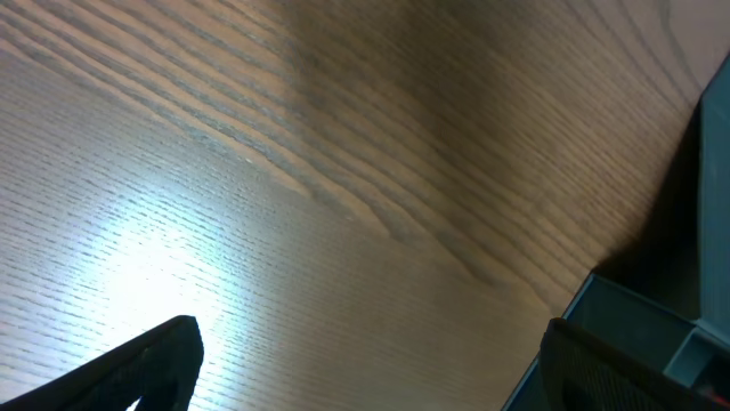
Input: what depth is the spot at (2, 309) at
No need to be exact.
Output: around 8in
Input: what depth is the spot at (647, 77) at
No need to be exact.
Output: around 11in
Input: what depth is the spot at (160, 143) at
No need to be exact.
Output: around 8in
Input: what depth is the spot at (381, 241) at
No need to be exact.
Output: around 10in
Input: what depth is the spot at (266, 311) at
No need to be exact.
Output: around 10in
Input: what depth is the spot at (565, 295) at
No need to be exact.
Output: around 12in
